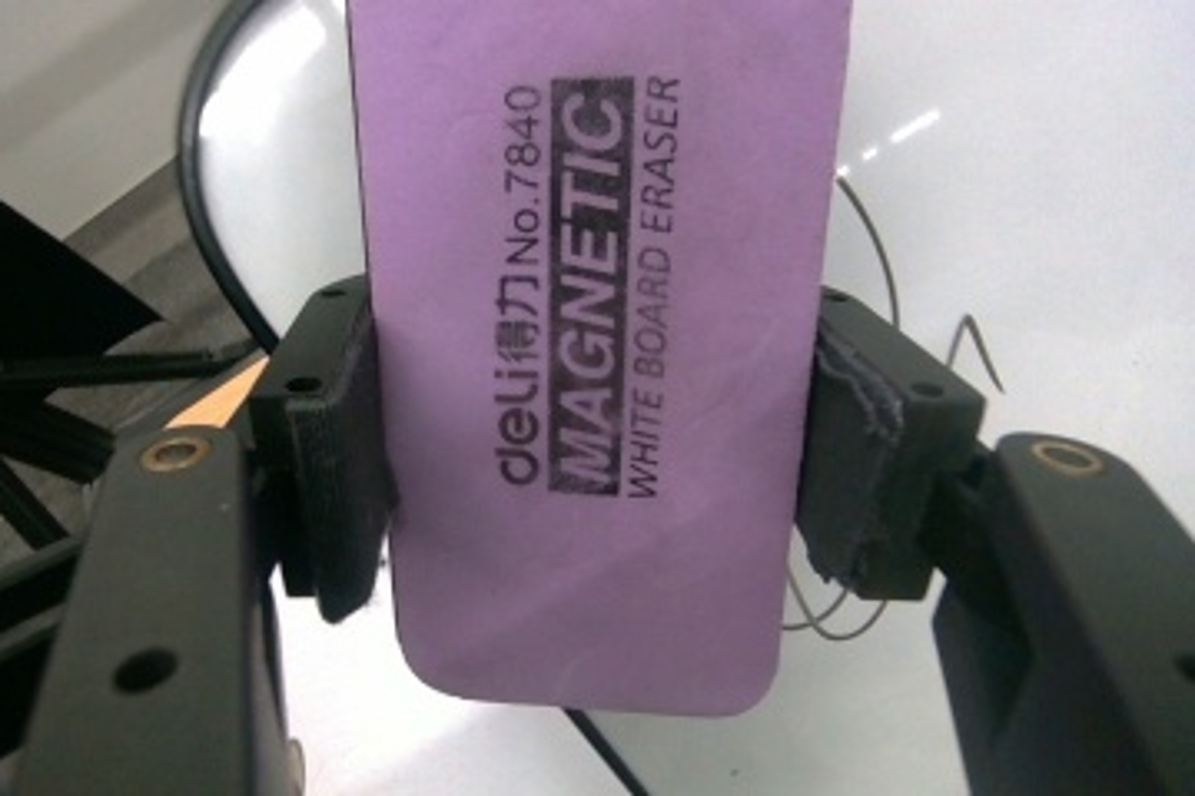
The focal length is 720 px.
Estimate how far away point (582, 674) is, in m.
0.110
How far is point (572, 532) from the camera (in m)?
0.103
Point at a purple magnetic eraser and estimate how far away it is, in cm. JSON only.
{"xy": [595, 137], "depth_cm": 8.6}
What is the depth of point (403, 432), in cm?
10.1
